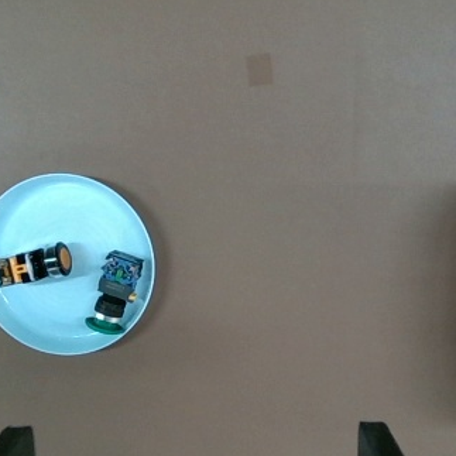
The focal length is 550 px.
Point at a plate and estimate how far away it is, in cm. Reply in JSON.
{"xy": [75, 211], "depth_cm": 55.5}
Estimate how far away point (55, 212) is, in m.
0.556
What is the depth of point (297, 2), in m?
0.524
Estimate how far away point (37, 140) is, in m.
0.551
